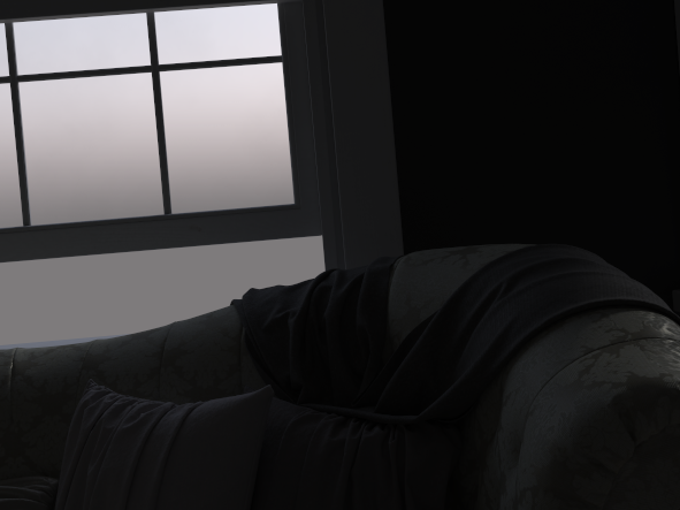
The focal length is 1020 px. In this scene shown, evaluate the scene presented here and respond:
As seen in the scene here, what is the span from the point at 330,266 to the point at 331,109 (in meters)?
0.47

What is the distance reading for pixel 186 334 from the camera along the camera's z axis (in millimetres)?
2620

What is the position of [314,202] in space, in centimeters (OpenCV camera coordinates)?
(-8, -16, 314)

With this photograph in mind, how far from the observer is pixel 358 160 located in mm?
3056

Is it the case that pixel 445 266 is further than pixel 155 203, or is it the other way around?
pixel 155 203

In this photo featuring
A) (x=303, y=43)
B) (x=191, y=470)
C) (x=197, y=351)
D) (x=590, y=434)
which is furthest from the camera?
(x=303, y=43)

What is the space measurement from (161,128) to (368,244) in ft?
2.40

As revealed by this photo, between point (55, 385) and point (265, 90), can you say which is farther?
point (265, 90)

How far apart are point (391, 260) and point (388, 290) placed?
0.12m

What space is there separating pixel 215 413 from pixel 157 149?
1211mm

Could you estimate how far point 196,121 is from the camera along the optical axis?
3.15 m

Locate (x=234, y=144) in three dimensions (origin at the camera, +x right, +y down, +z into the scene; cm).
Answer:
(-33, -34, 316)

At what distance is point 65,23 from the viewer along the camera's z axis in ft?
10.3

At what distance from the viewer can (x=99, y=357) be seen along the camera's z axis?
2620 mm

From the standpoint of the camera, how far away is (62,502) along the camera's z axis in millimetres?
2278

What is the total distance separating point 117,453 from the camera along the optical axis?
2.22m

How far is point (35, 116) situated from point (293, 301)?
1132 mm

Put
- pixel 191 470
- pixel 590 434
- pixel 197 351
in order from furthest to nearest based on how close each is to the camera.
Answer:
pixel 197 351 > pixel 191 470 > pixel 590 434

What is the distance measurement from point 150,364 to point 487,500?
980 mm

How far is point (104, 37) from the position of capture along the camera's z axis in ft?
10.3

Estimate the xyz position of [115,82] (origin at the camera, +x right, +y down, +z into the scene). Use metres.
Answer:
(-0.69, -0.53, 3.15)

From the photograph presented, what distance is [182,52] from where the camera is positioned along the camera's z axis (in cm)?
315

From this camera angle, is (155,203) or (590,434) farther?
(155,203)
